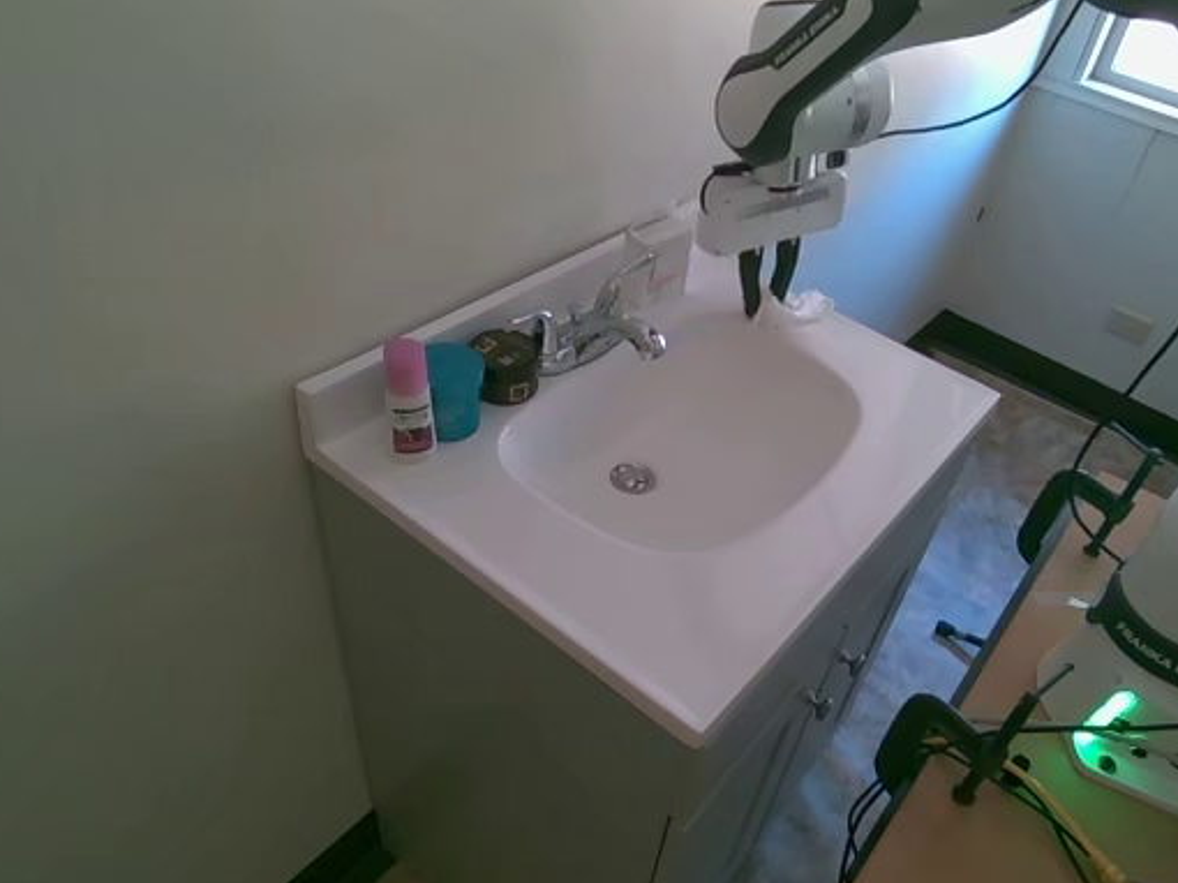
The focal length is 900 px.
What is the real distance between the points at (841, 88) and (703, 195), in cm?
19.1
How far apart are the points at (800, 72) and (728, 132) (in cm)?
10.0
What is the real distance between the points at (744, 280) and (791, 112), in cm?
29.2
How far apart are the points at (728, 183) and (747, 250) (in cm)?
8.6
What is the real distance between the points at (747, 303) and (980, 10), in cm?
46.2
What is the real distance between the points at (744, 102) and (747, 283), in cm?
27.4
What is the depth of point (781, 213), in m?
1.040
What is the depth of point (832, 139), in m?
0.877
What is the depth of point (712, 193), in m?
0.987
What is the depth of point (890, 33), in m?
0.714
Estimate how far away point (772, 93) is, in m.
0.810
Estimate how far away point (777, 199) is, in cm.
102.8
